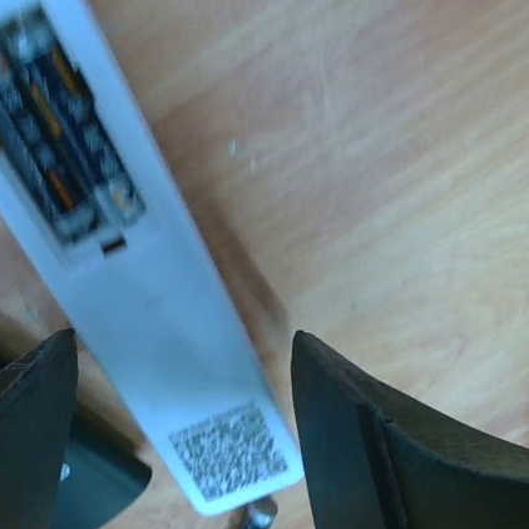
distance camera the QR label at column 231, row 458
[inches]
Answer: 5.8
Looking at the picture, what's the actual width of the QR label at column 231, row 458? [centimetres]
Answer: 2.6
